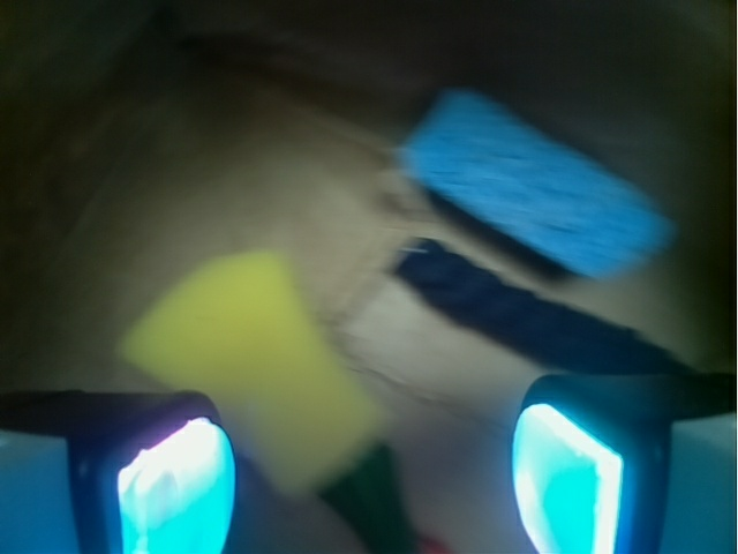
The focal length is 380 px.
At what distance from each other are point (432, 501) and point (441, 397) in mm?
30

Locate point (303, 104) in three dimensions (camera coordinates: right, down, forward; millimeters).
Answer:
(-15, -56, 118)

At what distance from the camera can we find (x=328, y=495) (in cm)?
10.6

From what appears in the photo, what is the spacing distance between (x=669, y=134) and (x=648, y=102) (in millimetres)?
11

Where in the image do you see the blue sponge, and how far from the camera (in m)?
[536,196], 0.098 m

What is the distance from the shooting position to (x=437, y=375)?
4.50 inches

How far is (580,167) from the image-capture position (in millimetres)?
96

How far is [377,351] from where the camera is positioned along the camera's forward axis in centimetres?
11.5

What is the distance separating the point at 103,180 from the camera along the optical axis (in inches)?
4.66

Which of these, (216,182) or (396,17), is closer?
(396,17)

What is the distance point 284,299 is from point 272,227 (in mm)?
39

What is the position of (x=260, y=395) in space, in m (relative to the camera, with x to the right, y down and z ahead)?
(-0.019, 0.024, 0.080)

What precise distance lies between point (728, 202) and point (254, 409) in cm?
13.9

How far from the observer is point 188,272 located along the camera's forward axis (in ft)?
0.377

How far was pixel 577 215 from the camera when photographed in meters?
0.097

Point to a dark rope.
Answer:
(507, 313)

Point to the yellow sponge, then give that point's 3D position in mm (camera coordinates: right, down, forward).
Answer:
[254, 359], at (-21, 16, 82)

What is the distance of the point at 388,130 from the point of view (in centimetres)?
11.6
